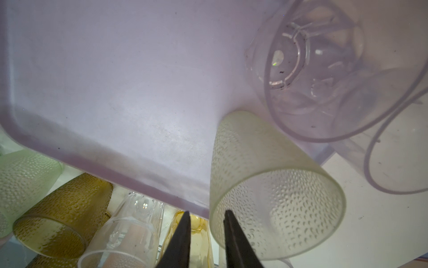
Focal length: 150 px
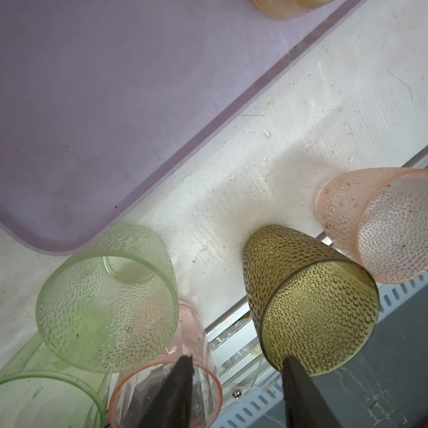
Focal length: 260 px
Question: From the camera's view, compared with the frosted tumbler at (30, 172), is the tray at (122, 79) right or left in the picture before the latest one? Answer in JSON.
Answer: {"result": "right"}

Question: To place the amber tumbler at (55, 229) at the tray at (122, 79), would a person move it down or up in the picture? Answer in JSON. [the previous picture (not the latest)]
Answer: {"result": "up"}

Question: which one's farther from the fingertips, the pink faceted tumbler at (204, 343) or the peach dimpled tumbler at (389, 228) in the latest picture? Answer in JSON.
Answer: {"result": "peach dimpled tumbler"}

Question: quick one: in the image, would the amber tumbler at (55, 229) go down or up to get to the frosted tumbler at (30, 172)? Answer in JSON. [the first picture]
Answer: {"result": "up"}

